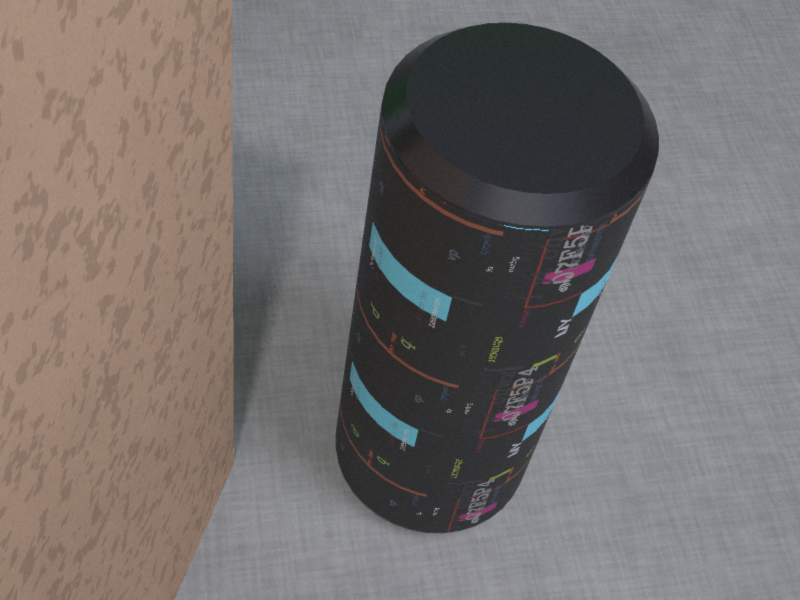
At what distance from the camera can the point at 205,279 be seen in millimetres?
222

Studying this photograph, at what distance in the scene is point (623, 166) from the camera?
0.677 ft

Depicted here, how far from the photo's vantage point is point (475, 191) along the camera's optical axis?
0.201 metres

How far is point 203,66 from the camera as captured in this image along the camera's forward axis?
0.181m

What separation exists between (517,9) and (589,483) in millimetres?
202

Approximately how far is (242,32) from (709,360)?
20.0cm

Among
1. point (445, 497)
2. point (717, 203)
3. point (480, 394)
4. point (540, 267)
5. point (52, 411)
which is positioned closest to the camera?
point (52, 411)

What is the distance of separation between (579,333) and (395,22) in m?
0.217

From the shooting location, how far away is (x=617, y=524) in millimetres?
314

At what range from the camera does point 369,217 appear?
0.234 meters

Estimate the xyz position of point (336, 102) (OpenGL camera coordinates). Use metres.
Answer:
(-0.022, 0.069, -0.398)

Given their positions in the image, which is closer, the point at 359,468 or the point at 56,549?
the point at 56,549

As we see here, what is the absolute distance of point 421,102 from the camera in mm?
210

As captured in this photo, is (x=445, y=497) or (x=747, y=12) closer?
(x=445, y=497)

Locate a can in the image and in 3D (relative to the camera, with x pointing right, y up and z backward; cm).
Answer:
[482, 262], at (1.5, 0.7, -21.0)

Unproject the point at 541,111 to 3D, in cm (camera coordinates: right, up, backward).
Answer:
(2.6, 3.5, -21.2)

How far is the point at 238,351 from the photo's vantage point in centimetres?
33.3

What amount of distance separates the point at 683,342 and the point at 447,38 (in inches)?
6.54
